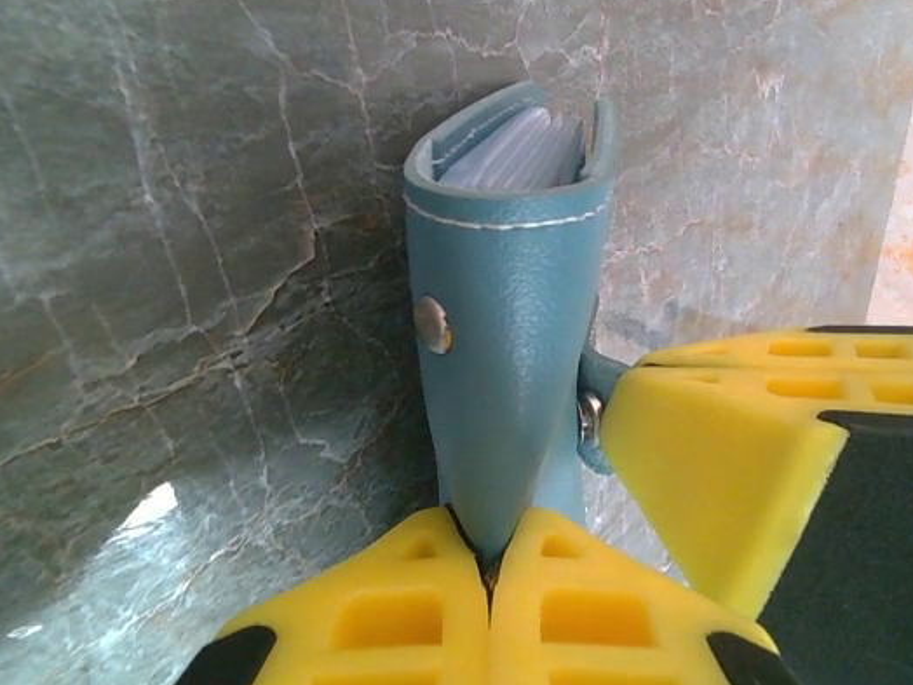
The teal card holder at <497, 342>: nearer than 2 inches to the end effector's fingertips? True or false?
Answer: true
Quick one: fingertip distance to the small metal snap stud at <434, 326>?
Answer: 3.6 centimetres
